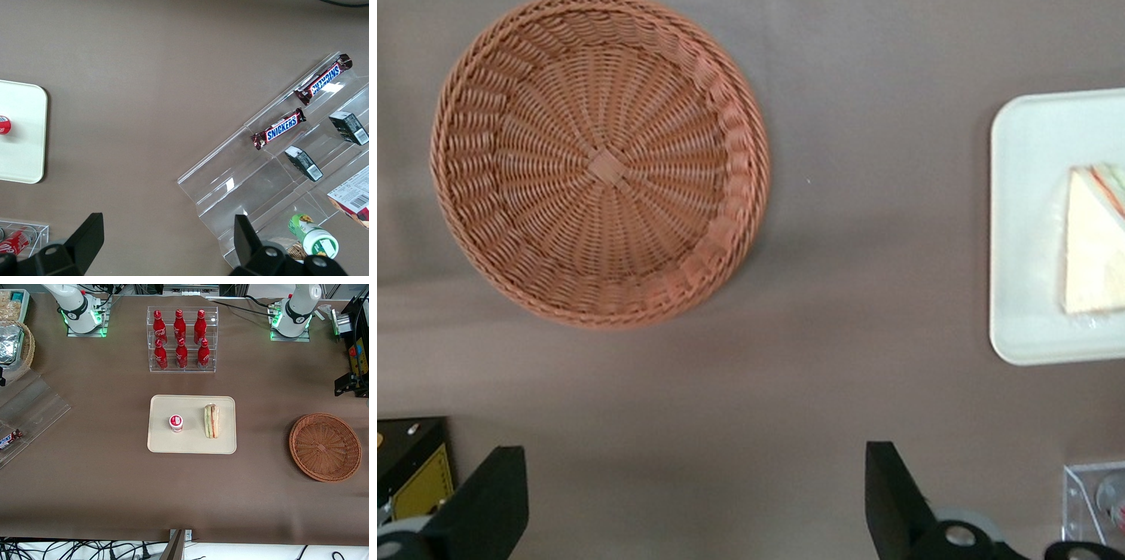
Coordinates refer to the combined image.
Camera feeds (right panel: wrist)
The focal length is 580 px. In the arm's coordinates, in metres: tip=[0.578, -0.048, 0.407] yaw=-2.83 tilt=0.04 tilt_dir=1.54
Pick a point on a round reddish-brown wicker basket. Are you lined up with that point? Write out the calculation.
Round reddish-brown wicker basket: at (601, 158)
Spot straight below the gripper: (725, 213)
Gap right in the picture ≈ -0.118 m
Gap up in the picture ≈ 0.052 m
Picture right, in the arm's axes = (cos(yaw), sin(yaw)) = (cos(-2.83), sin(-2.83)) = (-0.952, -0.307)
Picture up, in the arm's axes = (-sin(yaw), cos(yaw)) = (0.307, -0.952)
Move = gap right × picture right + gap up × picture up = -0.118 × (-0.952, -0.307) + 0.052 × (0.307, -0.952) = (0.128, -0.013) m
New position = tip + move = (0.578, -0.048) + (0.128, -0.013) = (0.706, -0.061) m
Length of the move = √(0.128² + (-0.013)²) = 0.129 m
Lined up (within 0.02 m)? 0.129 ≥ 0.02, so no
